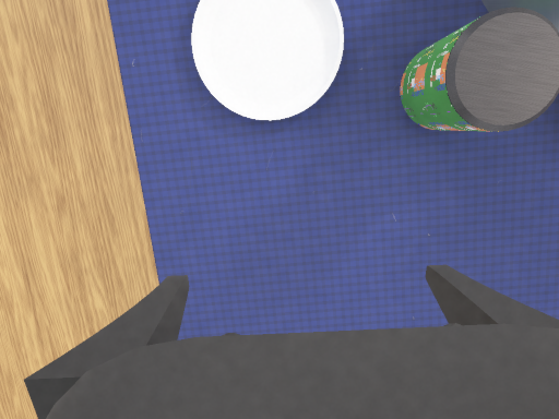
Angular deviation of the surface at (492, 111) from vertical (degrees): 90
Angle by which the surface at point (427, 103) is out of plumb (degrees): 0
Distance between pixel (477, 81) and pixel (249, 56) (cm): 19.0
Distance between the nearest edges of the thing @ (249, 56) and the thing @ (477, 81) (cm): 5.7
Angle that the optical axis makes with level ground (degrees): 77
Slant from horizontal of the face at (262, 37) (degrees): 0
